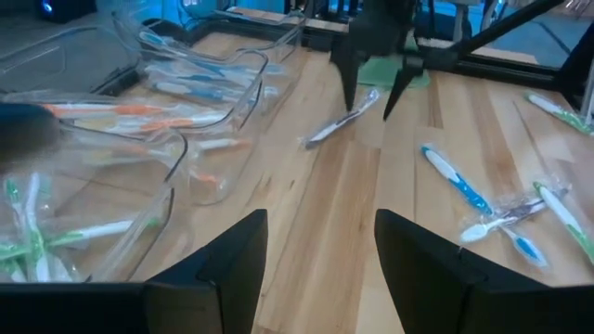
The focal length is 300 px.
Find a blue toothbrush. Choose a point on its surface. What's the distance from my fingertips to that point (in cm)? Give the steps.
Where the fingertips would meet: at (326, 222), depth ≈ 11.0 cm
Blue toothbrush: at (438, 161), depth ≈ 38.3 cm
Forward = object depth - fingertip depth = 38.3 - 11.0 = 27.3 cm
Right of the fingertips ≈ 16.8 cm
Down from the fingertips ≈ -2.9 cm
Straight-line distance = √(forward² + right² + down²) = √(27.3² + 16.8² + (-2.9)²) = 32.2 cm
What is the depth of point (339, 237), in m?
0.299
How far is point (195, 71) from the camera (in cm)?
47.2
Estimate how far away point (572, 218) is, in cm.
31.5
